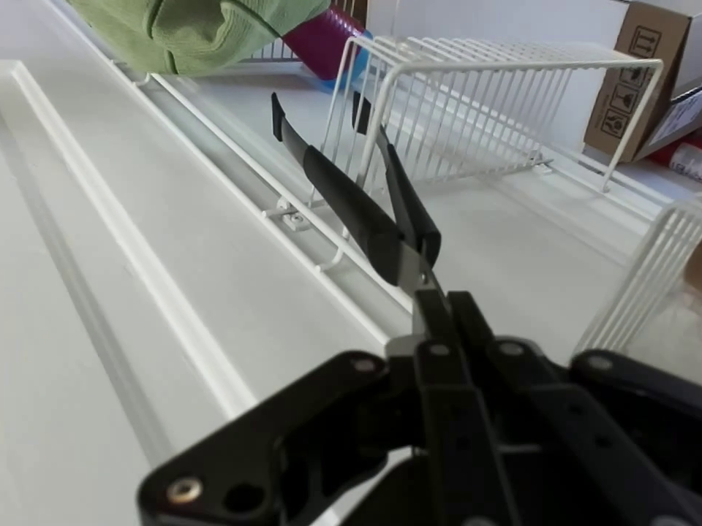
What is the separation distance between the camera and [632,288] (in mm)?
215

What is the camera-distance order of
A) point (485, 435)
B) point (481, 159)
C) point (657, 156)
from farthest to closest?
point (657, 156)
point (481, 159)
point (485, 435)

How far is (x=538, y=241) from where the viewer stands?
1.281ft

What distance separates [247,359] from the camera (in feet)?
0.823

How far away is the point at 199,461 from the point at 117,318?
19.4cm

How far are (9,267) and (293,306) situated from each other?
0.486 feet

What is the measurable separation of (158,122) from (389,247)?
30.8 cm

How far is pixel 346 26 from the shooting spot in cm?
56.0

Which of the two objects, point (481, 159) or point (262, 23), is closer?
point (262, 23)

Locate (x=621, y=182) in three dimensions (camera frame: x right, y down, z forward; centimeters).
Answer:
(23.4, -7.0, 46.6)

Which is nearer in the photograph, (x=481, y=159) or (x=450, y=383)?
(x=450, y=383)

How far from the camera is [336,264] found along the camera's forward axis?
1.040ft

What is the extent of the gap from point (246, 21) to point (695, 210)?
350mm

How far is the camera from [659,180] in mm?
1182

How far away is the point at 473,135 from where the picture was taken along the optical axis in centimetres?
51.0

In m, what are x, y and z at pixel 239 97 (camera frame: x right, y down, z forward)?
(-0.106, -0.157, 0.509)

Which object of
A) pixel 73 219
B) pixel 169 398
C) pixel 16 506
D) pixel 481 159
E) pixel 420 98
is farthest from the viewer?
pixel 420 98

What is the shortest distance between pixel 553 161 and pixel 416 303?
0.392 m

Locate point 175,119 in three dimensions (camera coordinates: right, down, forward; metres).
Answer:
(-0.144, -0.119, 0.443)

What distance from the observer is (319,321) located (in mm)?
278

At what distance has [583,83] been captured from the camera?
104.9 centimetres

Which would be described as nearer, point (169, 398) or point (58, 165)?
point (169, 398)

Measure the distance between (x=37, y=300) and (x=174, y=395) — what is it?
0.091 meters
